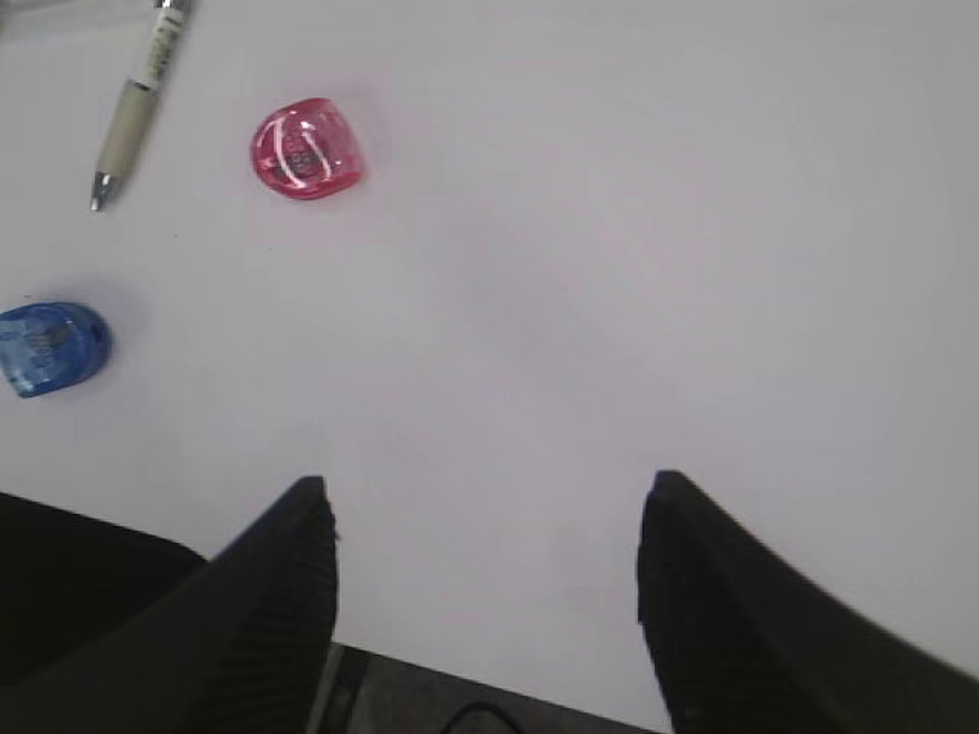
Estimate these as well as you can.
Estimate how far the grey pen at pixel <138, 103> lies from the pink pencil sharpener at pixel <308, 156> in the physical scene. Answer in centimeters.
7.2

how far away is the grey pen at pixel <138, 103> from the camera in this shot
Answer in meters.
0.306

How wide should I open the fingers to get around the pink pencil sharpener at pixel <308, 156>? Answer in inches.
1.7

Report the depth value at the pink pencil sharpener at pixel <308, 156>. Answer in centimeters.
30.4

